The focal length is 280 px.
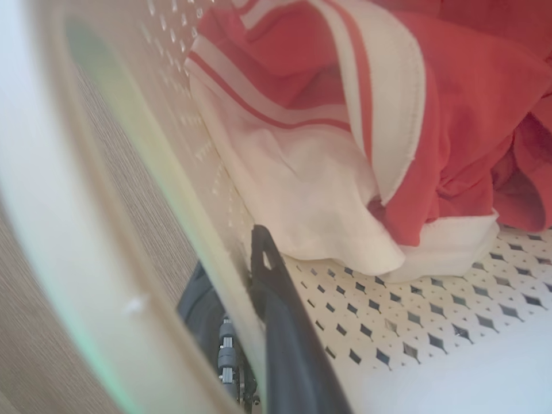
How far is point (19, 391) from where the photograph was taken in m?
0.422

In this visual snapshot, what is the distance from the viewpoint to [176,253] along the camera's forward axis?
0.406 metres

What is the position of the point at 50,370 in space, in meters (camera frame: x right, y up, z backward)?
(-0.366, -0.269, -0.422)

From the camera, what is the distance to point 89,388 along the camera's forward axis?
44.1 cm

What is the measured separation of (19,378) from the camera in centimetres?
41.6

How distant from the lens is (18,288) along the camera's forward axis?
0.381 m

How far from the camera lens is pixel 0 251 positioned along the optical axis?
0.364 m

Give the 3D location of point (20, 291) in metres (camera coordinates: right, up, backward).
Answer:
(-0.382, -0.129, -0.382)

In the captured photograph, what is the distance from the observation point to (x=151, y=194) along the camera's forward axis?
0.378m

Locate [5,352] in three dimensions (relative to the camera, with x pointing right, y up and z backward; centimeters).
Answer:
(-43.1, -23.4, -40.1)

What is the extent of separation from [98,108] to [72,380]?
440mm

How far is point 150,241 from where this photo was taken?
1.291 ft

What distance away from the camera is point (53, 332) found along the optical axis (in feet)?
1.331
